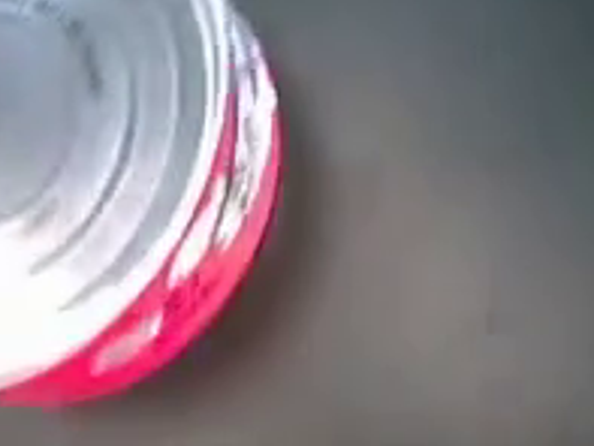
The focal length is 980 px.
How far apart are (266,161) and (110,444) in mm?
56

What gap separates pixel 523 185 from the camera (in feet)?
0.52

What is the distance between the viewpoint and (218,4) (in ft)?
0.44

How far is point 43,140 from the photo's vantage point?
13.2 cm

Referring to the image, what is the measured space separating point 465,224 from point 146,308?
5.5 cm

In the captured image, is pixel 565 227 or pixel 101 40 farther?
pixel 565 227

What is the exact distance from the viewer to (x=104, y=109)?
0.13m

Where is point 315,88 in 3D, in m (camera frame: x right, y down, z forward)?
(0.002, -0.022, 0.172)

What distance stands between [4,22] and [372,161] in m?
0.06

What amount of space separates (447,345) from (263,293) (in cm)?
3.1

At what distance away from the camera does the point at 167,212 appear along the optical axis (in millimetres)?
128

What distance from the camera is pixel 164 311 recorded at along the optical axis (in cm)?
13.7

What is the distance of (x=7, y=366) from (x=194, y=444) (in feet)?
0.15

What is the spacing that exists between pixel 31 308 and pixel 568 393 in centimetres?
7.9

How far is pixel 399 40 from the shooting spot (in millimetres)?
170

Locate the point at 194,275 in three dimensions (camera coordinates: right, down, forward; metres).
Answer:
(-0.015, 0.007, 0.138)

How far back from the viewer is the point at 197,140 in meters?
0.13

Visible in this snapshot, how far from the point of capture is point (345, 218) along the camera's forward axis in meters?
0.16

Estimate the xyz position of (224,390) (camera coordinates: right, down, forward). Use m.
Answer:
(-0.012, 0.028, 0.162)
